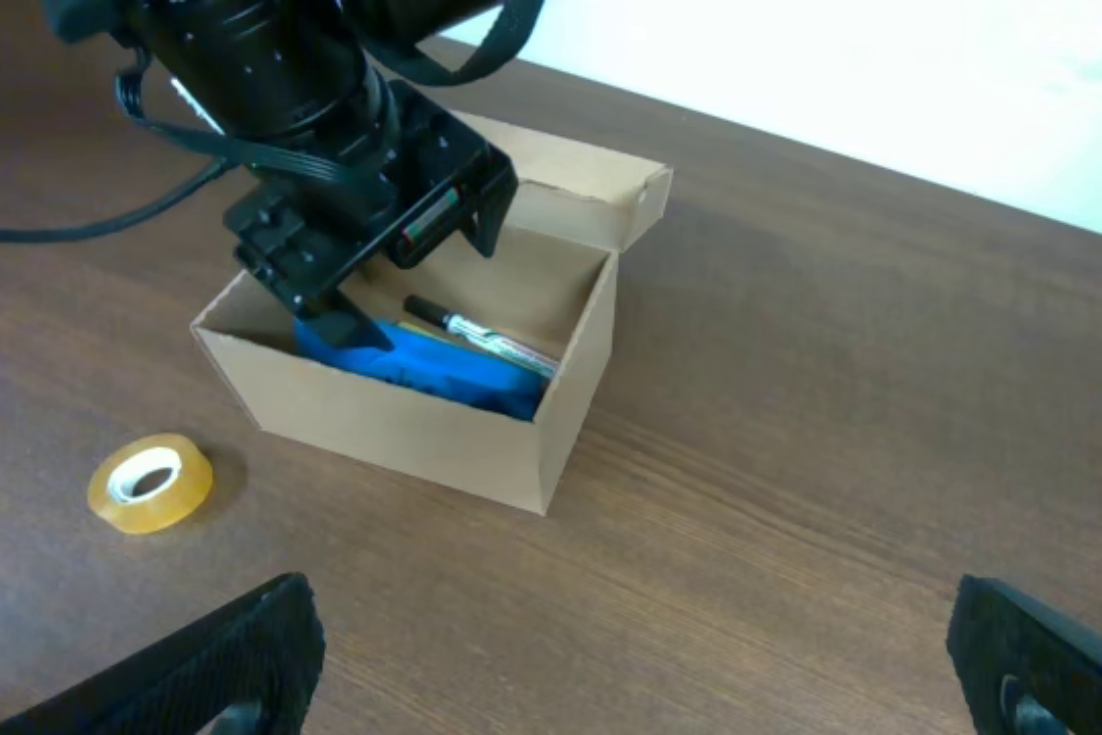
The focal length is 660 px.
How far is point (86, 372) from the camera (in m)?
0.433
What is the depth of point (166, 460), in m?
0.385
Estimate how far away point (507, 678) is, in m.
0.342
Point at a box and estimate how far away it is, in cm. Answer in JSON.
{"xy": [535, 292], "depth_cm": 44.9}
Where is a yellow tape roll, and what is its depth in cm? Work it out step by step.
Position in the image: (141, 511)
Edge pixels: (118, 452), (184, 518)
Apparent size = √((184 − 118)² + (518 − 452)²) = 93 px
Real size ≈ 5.6 cm
Distance from the camera = focal length × real size ÷ apparent size = 660 × 5.6 ÷ 93 = 39.7 cm
